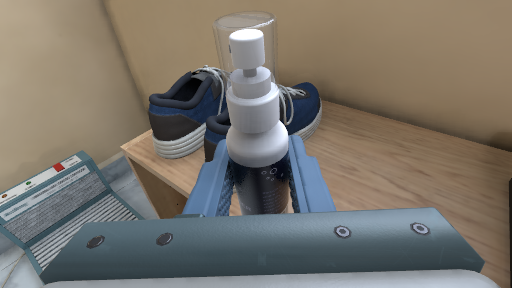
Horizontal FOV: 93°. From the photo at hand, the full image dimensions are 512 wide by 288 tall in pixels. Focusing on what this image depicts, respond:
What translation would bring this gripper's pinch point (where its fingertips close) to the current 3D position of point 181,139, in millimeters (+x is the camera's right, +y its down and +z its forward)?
(-122, -11, 226)

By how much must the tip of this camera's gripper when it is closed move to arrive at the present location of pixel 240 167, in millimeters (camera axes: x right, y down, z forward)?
(-11, 8, -39)

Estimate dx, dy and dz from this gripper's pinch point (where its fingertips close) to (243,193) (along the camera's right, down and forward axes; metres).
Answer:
(-0.010, 0.024, -0.023)

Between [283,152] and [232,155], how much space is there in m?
0.026

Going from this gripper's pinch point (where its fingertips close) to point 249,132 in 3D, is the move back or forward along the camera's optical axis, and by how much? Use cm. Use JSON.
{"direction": "back", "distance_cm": 5.2}

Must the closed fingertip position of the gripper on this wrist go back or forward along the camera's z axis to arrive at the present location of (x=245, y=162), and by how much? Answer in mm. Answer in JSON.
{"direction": "back", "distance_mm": 43}

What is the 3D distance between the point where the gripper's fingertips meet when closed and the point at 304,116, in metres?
0.254

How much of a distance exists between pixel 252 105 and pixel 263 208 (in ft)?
0.225

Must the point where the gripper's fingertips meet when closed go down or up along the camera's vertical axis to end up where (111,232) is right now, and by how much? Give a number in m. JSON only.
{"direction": "down", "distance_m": 0.023}

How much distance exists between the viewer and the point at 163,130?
37.6 centimetres

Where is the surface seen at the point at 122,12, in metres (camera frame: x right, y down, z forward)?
(-0.463, -0.456, 0.847)

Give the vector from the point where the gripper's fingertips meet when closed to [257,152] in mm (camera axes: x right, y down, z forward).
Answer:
(-2, 0, -48)

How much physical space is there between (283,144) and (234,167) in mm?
29

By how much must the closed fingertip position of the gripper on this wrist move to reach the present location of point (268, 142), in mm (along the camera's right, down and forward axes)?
(3, -5, -48)

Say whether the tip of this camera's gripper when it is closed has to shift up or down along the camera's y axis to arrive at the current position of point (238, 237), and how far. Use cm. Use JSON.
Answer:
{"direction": "down", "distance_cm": 2.2}

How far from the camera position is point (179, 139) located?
1.276 ft

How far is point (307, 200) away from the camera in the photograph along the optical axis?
0.324 feet

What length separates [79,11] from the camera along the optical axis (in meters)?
0.842

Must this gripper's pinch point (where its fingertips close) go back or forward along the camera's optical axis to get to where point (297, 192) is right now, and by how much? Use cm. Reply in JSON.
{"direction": "back", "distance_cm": 5.8}

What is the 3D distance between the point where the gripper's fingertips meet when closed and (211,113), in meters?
0.284
